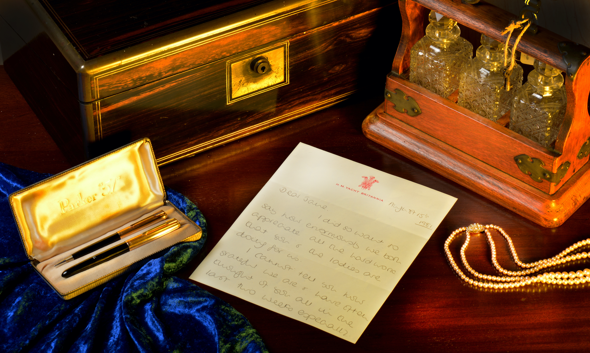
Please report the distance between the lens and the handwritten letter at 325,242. around 95.8 centimeters
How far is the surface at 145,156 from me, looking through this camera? around 96.1 centimeters
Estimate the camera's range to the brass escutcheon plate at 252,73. around 103.6 centimeters
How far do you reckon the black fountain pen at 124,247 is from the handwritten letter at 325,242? around 20.9 centimeters
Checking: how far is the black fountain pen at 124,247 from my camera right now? around 92.5 centimeters
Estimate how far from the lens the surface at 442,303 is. around 90.2 centimeters
